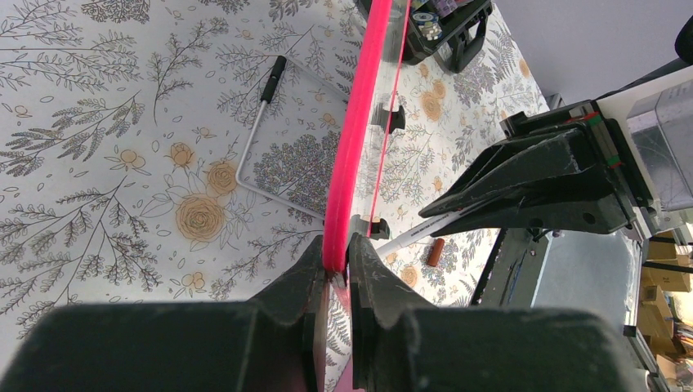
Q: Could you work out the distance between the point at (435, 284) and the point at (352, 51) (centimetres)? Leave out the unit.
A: 31.7
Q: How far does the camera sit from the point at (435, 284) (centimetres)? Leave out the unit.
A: 46.1
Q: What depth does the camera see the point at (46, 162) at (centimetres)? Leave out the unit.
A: 23.9
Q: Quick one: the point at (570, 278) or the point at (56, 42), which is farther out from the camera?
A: point at (570, 278)
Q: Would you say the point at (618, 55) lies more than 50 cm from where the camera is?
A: yes
